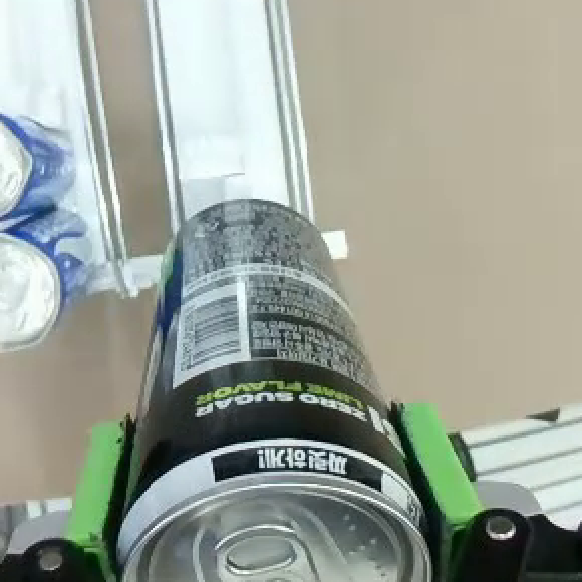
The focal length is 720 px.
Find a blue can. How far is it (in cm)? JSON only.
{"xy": [11, 285], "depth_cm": 30.2}
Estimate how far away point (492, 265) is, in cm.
46.8
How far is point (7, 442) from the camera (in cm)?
45.1
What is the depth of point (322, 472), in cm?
10.6
